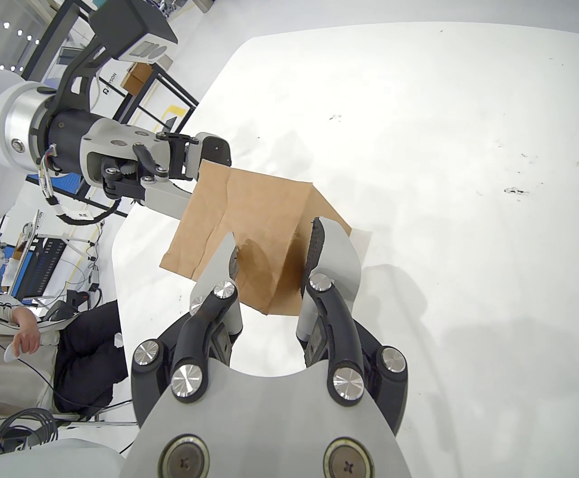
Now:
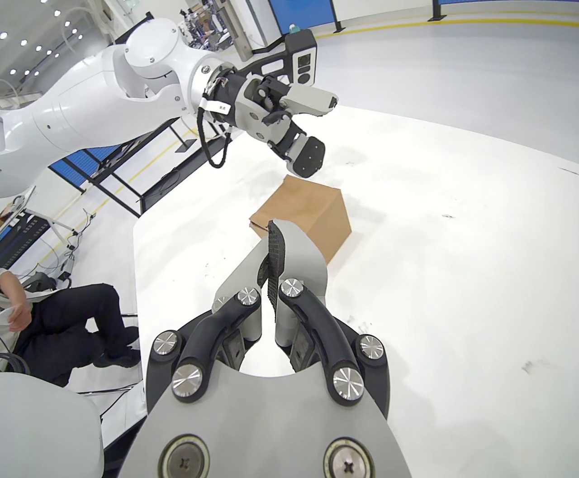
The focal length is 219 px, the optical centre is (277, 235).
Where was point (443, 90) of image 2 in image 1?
out of view
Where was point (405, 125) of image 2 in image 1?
[406, 34]
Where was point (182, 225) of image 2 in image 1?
[150, 243]
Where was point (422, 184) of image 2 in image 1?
[454, 132]
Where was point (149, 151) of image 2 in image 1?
hidden
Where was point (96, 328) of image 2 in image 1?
hidden
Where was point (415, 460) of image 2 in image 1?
out of view
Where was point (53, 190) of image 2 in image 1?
hidden
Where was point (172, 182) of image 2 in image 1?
hidden
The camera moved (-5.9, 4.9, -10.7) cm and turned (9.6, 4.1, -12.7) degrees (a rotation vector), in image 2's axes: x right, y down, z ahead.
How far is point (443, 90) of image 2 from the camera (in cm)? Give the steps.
In image 1: out of view, so can't triangulate
Estimated depth ≈ 135.3 cm
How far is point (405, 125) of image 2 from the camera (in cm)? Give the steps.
In image 1: (406, 34)
Lens distortion: too large to triangulate
Estimated depth ≈ 35.9 cm
